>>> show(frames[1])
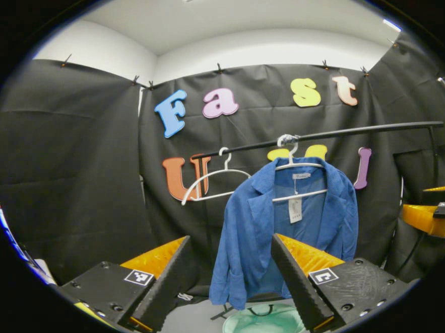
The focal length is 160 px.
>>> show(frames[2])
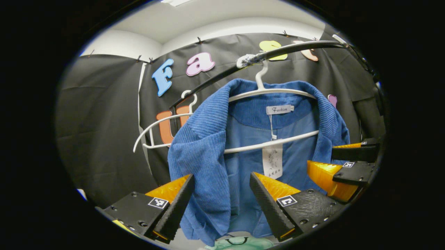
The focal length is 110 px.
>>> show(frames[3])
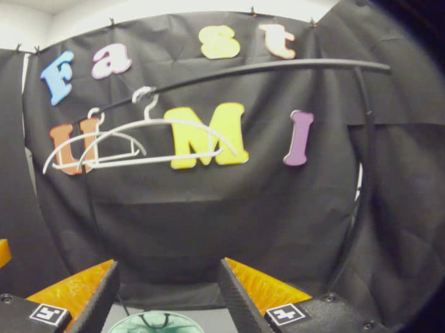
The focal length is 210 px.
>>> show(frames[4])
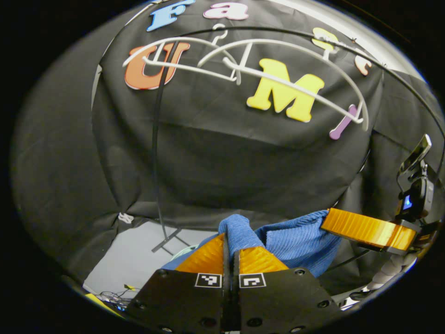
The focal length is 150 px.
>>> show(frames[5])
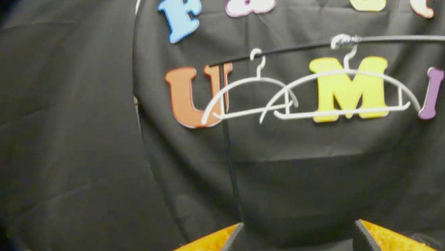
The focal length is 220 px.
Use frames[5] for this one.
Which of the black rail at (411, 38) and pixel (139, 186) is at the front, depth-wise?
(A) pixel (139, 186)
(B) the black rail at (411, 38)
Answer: B
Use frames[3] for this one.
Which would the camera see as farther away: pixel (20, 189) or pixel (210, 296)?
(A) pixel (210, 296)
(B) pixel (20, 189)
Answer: A
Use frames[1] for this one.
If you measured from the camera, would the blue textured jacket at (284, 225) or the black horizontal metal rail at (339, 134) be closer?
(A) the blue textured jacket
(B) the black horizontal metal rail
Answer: B
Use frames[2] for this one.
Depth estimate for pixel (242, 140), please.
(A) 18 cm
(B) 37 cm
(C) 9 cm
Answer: A
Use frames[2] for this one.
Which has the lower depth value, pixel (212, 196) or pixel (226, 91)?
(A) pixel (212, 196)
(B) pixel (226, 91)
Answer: A
